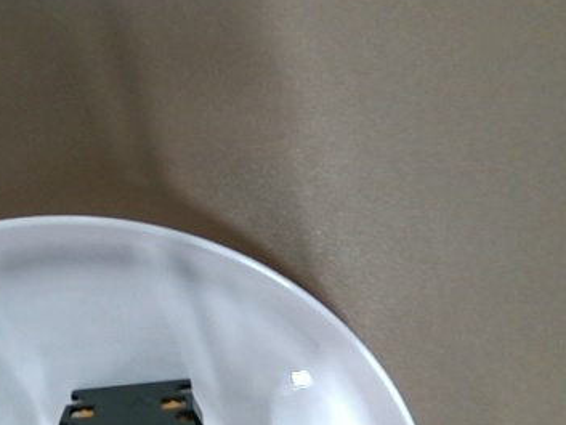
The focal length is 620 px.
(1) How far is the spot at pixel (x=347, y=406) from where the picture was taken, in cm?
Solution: Roughly 16.0 cm from the viewpoint.
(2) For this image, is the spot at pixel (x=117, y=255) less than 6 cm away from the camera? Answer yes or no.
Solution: no
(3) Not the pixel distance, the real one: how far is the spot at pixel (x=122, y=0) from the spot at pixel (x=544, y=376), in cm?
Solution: About 14.8 cm apart.
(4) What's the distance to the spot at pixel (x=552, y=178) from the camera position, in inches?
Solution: Approximately 6.6 in.
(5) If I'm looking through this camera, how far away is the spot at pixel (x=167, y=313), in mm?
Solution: It's roughly 149 mm from the lens.
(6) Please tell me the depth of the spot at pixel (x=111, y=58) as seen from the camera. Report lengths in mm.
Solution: About 144 mm from the camera.
